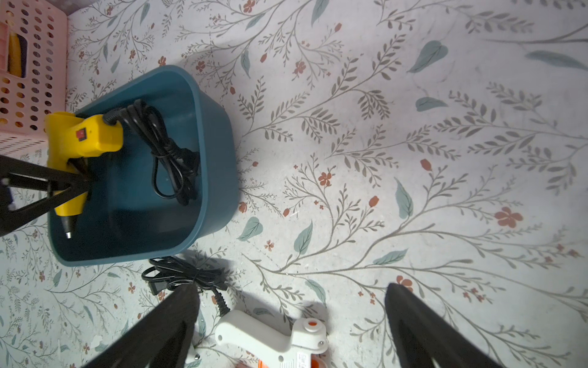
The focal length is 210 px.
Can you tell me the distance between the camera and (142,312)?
277mm

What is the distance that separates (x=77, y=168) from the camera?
0.23 metres

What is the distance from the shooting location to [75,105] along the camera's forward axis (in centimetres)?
36.8

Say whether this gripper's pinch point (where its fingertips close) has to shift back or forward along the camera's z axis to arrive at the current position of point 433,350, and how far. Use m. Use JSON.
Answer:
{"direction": "back", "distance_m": 0.027}

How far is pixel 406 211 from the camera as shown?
17.7 cm

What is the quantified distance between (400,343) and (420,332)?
0.063 feet

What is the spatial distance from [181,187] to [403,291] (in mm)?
223

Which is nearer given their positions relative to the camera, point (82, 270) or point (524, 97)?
point (524, 97)

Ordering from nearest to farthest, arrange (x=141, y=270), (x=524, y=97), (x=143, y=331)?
(x=143, y=331)
(x=524, y=97)
(x=141, y=270)

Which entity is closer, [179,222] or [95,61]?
[179,222]

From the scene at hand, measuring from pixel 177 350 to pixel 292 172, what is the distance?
0.518 ft

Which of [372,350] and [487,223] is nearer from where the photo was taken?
[487,223]

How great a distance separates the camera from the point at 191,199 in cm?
24.7

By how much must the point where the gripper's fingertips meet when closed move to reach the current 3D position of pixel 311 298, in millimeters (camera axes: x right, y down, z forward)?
(19, 57, 105)

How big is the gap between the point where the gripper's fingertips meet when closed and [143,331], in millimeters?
57

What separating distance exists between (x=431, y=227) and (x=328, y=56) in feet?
0.58

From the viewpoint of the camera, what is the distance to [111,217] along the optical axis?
11.39 inches

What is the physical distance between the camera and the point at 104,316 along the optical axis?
30.3 centimetres

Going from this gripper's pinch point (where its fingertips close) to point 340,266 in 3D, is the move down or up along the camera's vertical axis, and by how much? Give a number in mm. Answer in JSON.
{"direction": "down", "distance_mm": 25}

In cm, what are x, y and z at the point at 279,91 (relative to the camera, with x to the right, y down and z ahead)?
(-1.3, -9.1, 22.7)

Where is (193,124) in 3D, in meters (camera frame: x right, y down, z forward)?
(-0.126, -0.067, 0.265)

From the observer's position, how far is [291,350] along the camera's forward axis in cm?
18.0

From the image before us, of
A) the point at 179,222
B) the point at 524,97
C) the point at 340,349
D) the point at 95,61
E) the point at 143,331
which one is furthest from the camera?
the point at 95,61

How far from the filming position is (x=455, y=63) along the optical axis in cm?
17.2

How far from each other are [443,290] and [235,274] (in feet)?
0.65

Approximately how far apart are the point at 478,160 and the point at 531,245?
0.214 ft

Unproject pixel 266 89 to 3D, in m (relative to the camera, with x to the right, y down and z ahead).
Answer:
(-0.028, -0.096, 0.233)
